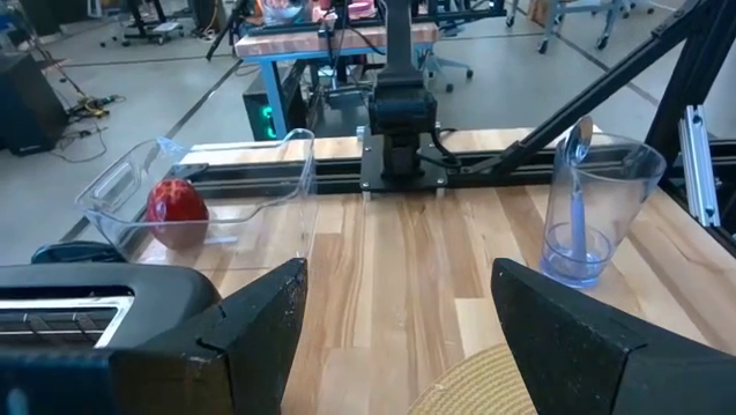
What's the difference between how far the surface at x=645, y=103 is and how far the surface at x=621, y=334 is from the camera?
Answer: About 8.2 feet.
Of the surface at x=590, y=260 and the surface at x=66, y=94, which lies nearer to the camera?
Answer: The surface at x=590, y=260.
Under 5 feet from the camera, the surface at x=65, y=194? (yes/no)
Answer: No.
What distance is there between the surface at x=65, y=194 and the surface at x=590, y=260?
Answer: About 9.7 feet.
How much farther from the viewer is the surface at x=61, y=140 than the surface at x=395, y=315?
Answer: About 8.8 feet.
